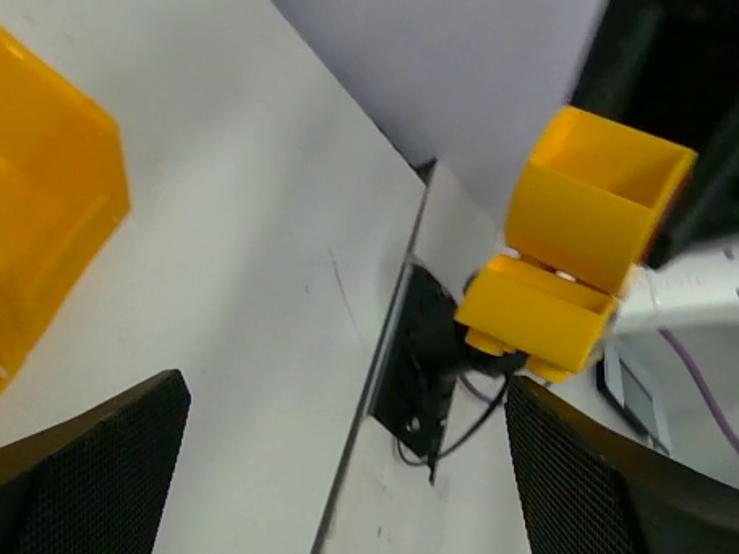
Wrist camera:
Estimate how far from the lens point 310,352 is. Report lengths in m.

0.518 m

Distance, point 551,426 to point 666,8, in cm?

16.2 cm

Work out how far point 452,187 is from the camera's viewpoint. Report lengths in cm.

80.9 cm

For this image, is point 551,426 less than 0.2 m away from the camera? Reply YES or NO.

YES

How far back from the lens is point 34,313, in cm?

31.5 cm

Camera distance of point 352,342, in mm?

562 mm

